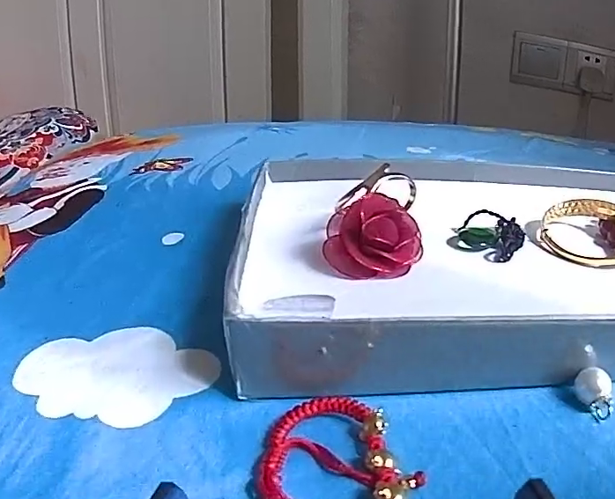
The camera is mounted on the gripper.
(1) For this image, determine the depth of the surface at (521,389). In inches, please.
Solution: The depth of the surface at (521,389) is 7.1 in.
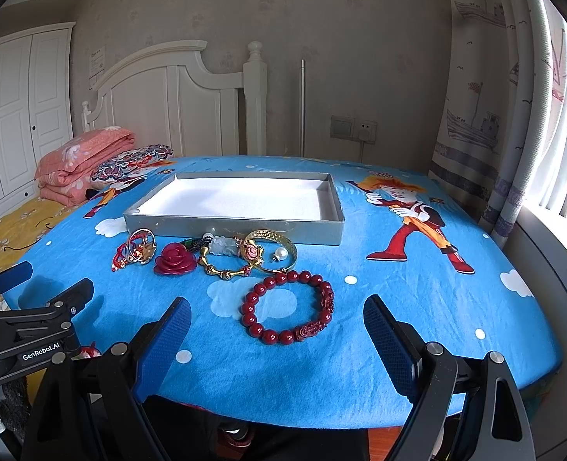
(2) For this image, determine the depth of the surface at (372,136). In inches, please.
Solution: The depth of the surface at (372,136) is 31.9 in.
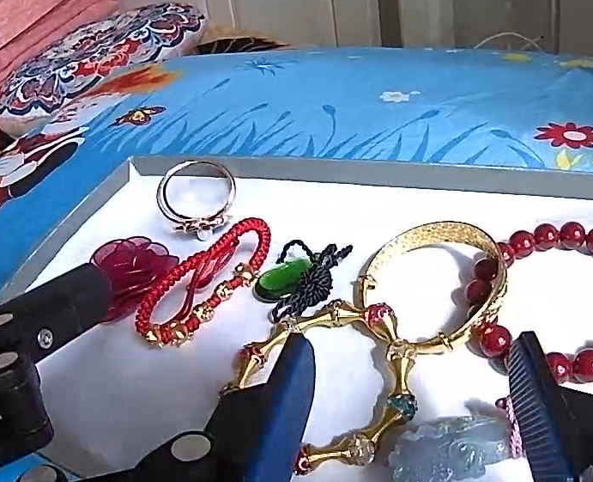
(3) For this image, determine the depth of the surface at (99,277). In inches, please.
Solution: The depth of the surface at (99,277) is 6.4 in.
